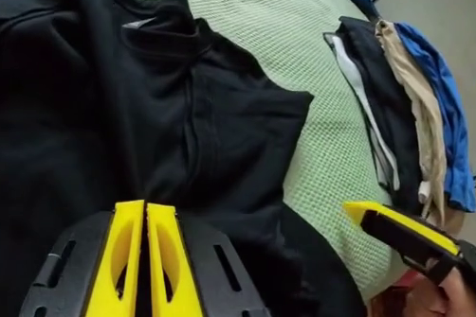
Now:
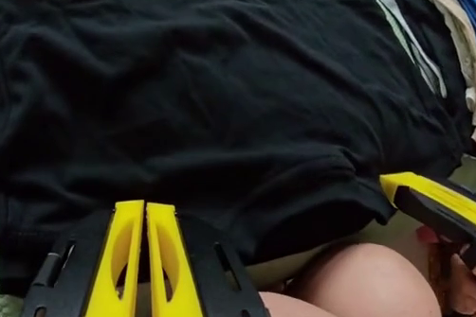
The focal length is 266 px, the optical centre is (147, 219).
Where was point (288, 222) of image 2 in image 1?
out of view
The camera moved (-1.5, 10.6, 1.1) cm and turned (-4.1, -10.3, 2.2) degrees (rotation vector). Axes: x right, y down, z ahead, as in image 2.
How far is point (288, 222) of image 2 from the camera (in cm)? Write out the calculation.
In image 1: out of view, so can't triangulate
Depth ≈ 18.4 cm
